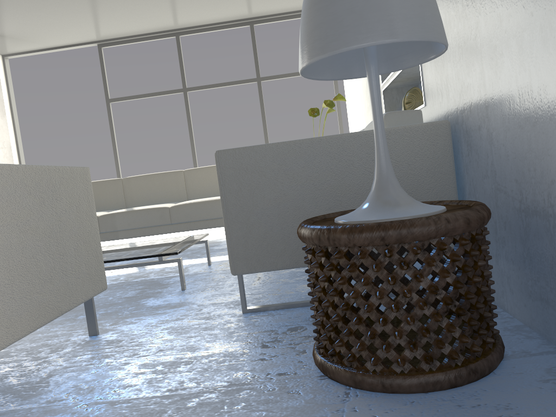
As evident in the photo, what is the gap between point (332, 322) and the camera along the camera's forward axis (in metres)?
1.07

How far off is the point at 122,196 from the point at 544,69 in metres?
3.86

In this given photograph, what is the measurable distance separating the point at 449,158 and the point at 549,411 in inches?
36.5

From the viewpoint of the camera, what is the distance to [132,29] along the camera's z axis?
5878 millimetres

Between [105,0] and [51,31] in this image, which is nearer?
[105,0]

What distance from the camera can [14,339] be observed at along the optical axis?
3.80ft

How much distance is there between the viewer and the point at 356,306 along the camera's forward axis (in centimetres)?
137

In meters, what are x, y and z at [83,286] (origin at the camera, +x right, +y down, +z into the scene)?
(-0.62, 0.25, 1.53)

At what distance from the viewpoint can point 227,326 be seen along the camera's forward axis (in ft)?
5.28

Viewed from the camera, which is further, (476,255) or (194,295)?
(194,295)

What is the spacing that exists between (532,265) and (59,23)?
5.65 meters

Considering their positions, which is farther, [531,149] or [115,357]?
[115,357]

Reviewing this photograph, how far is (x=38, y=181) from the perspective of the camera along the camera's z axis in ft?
4.43

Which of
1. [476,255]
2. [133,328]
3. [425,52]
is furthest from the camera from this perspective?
[133,328]

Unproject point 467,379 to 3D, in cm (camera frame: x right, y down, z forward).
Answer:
(38, 35, 98)

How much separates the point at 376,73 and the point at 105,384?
1033 millimetres

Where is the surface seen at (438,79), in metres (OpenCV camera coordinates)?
(0.59, -0.48, 1.77)

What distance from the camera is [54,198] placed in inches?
56.0

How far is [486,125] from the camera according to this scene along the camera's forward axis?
137cm

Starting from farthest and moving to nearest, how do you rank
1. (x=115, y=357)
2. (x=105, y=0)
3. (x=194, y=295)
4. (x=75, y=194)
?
(x=105, y=0), (x=194, y=295), (x=75, y=194), (x=115, y=357)

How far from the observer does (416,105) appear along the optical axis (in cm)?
257

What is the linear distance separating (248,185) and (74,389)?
801 millimetres

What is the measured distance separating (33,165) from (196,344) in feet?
2.29
